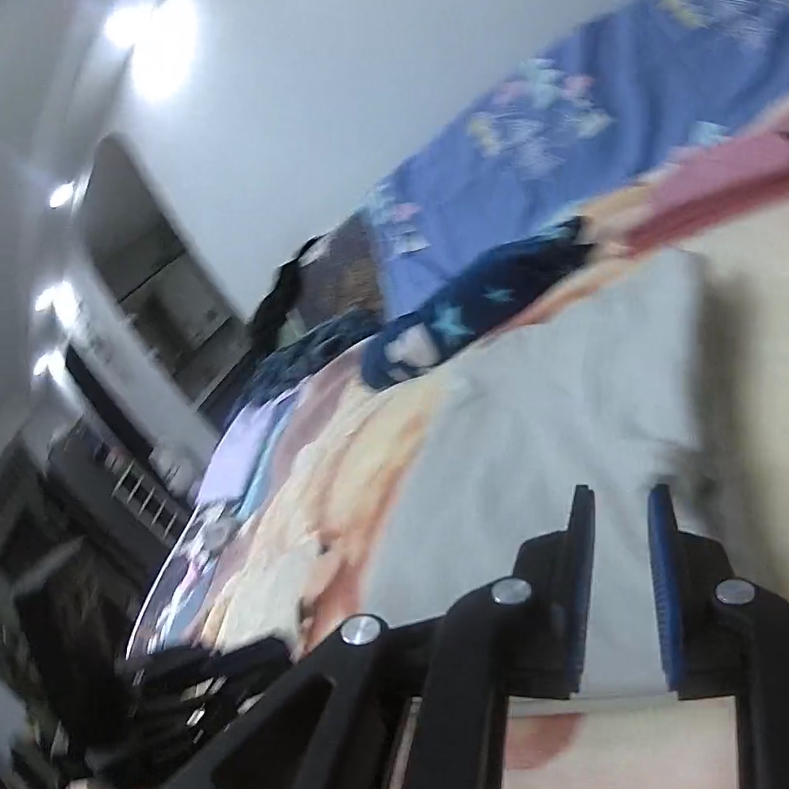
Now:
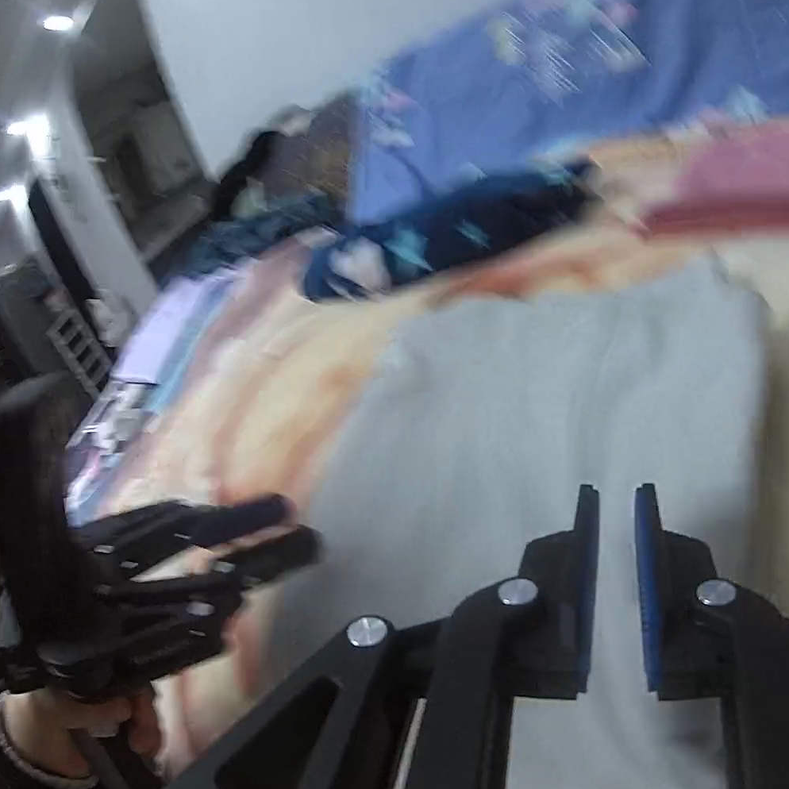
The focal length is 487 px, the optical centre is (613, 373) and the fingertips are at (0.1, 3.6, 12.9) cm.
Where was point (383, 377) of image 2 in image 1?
[447, 404]
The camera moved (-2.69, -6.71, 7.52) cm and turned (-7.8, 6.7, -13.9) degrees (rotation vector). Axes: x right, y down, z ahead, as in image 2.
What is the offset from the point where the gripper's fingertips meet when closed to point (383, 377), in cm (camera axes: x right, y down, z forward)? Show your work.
Match in image 1: (447, 404)
Lens distortion: large, but it has little effect on this depth
With the camera's turn undone = (447, 404) rotated by (7.8, -6.7, 13.9) degrees = (385, 288)
Shift in y = 288 - 377 = -89 px
Pixels from centre = 288 - 373 = -85 px
Depth = (focal length * move down - pixels from centre * move ahead) / shift = (487 * (-6.71) - (-85) * 7.52) / (-89) = (-3267.77 - (-639.2)) / (-89) = -2628.57 / (-89) = 29.5 cm
Right of the camera ≈ -15.0 cm
Down from the camera ≈ 0.3 cm
Offset = (right, down, depth) - fingertips = (-15.0, 0.3, 29.5) - (0.1, 3.6, 12.9) = (-15.1, -3.3, 16.6) cm
Is that point where the fingertips would close? no
